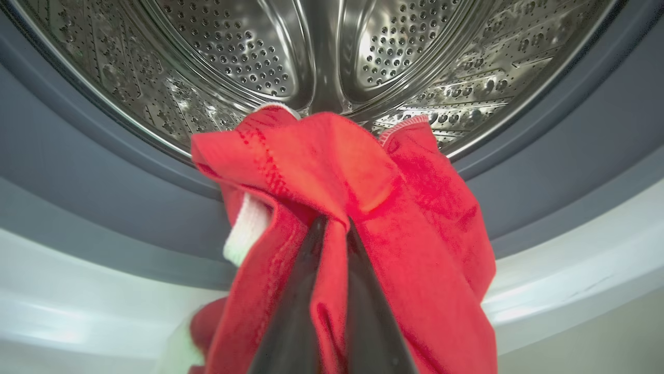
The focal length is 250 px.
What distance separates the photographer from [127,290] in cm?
15.0

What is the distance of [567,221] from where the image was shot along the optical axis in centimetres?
15.2

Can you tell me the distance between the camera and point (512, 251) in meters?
0.170

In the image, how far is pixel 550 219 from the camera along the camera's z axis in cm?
16.0

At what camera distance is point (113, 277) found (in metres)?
0.148

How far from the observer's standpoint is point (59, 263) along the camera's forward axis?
0.447 ft

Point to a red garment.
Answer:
(415, 208)

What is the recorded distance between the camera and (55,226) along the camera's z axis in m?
0.122
